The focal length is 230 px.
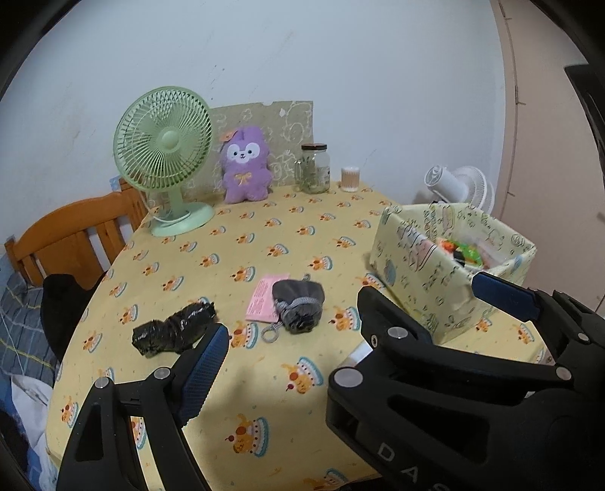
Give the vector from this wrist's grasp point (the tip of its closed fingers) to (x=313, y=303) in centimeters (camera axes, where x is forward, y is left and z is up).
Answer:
(10.6, -0.9, -0.6)

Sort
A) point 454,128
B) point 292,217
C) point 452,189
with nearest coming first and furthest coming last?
1. point 292,217
2. point 452,189
3. point 454,128

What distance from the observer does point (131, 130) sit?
0.277 m

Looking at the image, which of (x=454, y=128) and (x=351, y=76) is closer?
(x=351, y=76)

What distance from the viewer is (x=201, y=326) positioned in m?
0.233

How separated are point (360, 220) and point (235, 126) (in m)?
0.462

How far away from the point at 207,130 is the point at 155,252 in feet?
0.903

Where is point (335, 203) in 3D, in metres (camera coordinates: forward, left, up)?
(0.570, -0.075, 0.152)

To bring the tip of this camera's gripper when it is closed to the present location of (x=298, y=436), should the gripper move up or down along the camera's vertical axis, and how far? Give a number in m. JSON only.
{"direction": "down", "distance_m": 0.106}

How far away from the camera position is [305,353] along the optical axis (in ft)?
0.736

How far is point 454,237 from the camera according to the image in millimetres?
334

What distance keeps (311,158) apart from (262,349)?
0.526m

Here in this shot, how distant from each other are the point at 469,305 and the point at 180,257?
438 millimetres

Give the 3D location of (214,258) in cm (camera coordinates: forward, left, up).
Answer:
(37.8, 15.4, 0.9)

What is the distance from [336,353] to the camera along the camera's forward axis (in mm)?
223

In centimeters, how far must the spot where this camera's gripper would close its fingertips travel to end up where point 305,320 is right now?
10.6

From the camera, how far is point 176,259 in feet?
1.243

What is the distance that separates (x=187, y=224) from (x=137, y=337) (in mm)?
356

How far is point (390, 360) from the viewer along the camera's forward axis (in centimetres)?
6.7

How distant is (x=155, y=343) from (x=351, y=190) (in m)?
0.630

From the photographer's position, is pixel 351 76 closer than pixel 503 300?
No

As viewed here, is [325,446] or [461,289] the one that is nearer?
[325,446]

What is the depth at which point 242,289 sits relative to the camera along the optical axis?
0.311 m

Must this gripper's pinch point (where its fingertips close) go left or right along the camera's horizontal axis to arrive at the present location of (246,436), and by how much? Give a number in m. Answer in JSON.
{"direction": "left", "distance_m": 0.048}

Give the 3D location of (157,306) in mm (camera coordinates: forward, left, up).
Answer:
(278, 209, -61)

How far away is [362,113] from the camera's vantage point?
2.108 feet

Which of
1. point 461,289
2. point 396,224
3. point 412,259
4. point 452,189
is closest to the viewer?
point 461,289
